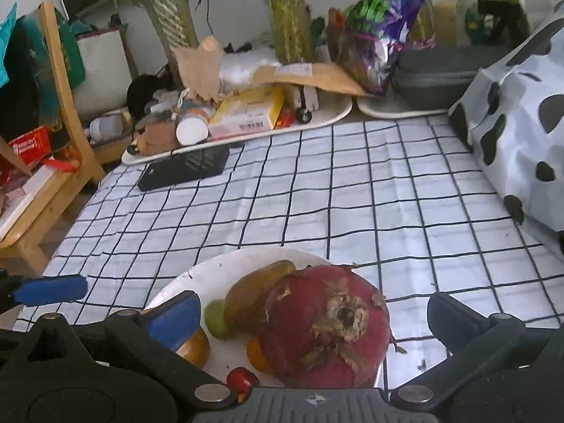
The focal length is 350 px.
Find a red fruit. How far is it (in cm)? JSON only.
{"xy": [325, 334], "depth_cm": 15.8}
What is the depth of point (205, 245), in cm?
36.2
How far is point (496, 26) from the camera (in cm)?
48.6
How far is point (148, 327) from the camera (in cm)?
9.0
